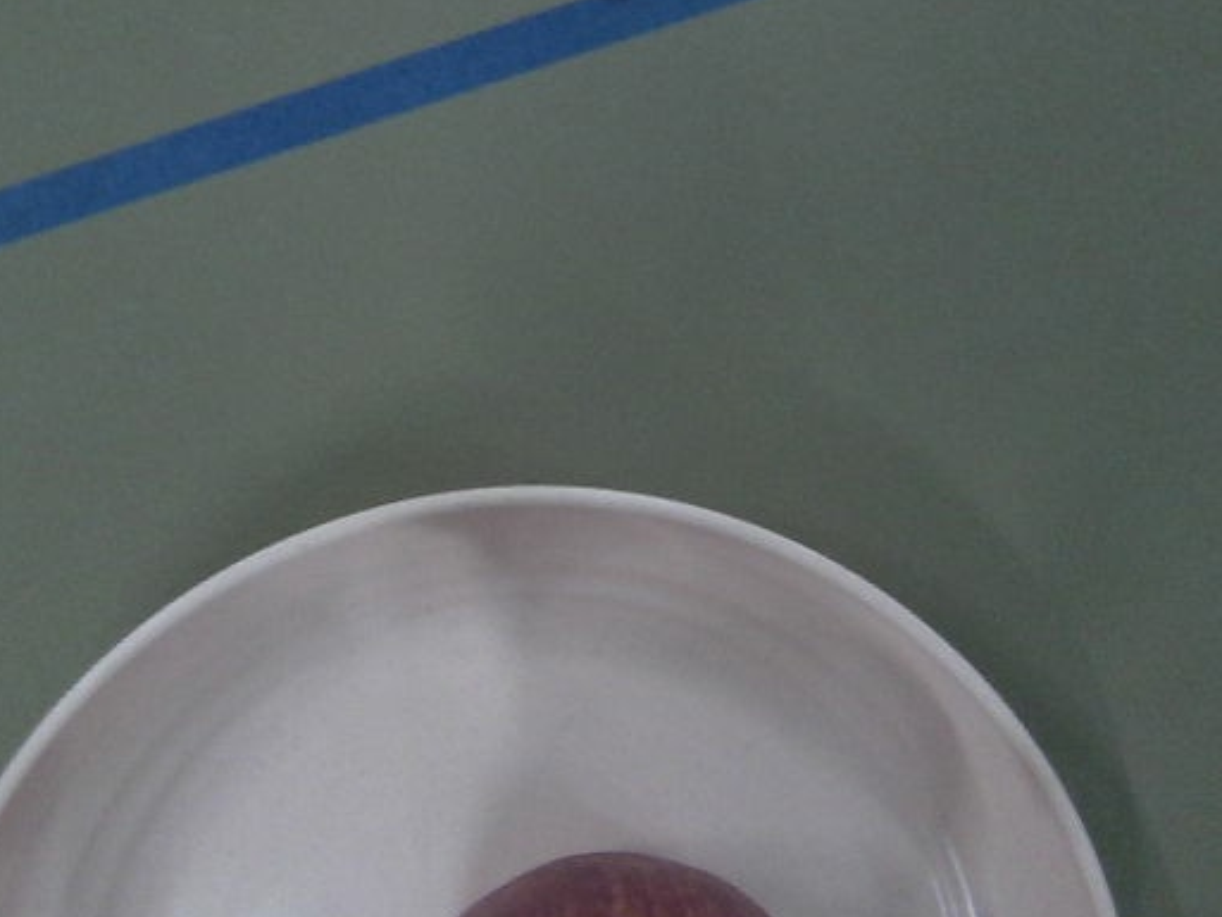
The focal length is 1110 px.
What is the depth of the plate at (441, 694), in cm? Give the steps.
Real size ~ 16.4 cm
Edges: (17, 753), (1039, 753)
Size in the image = 1039 - 17 = 1022 px
Depth = focal length * real size / size in the image = 1110 * 16.4 / 1022 = 17.8 cm
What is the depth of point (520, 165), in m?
0.205
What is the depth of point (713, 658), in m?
0.195
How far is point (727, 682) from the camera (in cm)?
19.6
